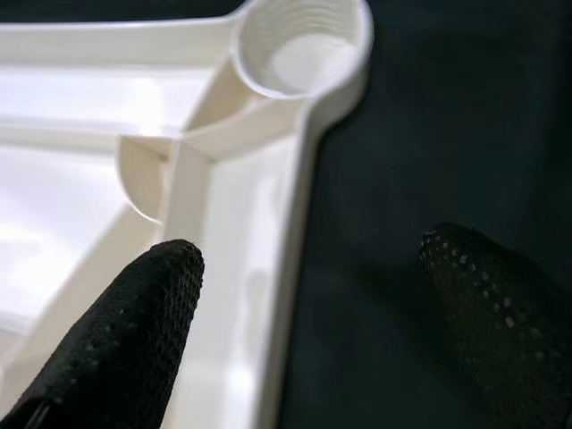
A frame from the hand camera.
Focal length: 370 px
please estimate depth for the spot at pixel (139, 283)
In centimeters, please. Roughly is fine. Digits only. 7
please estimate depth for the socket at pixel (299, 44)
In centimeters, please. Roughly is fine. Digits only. 16
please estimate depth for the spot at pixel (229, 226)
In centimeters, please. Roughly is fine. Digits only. 16
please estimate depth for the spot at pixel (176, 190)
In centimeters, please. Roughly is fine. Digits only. 15
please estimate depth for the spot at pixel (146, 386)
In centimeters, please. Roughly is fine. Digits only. 6
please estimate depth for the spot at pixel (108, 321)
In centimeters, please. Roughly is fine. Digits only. 6
